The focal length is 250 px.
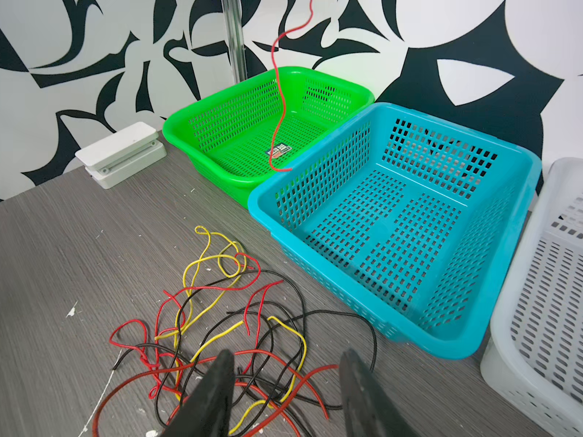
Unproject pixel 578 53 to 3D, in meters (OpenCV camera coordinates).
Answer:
(0.387, -0.206, 0.331)

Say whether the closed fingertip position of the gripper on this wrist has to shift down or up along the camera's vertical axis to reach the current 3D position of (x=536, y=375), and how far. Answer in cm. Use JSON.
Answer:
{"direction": "down", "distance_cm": 5.7}

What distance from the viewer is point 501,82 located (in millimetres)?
396

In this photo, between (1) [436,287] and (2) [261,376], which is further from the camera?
(1) [436,287]

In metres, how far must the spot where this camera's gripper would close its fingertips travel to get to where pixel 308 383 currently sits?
0.204

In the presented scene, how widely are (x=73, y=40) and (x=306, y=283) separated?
61.3cm

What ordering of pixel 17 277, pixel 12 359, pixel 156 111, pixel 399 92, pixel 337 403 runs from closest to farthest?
pixel 337 403
pixel 12 359
pixel 17 277
pixel 399 92
pixel 156 111

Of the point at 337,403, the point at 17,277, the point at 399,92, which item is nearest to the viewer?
the point at 337,403

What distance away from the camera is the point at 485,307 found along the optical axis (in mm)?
206

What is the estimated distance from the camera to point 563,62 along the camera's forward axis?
34.4 cm

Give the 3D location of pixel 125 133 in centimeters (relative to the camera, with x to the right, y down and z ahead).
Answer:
(-33.3, -15.9, 49.4)

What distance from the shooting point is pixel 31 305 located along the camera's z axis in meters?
0.328

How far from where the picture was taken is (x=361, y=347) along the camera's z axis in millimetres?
287

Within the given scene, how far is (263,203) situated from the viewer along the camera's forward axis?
313 mm

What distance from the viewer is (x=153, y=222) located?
418 mm

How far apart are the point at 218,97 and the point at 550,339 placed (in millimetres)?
617

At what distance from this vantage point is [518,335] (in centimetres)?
28.9

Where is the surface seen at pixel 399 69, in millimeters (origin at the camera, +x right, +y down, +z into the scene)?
(213, -273, 483)

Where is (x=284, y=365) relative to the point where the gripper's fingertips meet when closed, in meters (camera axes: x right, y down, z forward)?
(-0.009, 0.102, 0.177)

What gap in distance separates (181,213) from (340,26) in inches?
18.86

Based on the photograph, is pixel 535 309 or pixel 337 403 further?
pixel 535 309

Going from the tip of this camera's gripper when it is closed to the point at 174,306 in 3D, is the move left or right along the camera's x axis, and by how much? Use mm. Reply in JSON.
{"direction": "left", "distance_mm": 156}

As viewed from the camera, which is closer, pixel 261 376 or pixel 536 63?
pixel 261 376

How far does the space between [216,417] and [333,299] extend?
276mm

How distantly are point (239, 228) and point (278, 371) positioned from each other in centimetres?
20.8

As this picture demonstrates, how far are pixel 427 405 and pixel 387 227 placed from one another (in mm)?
221

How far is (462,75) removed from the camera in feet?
1.390
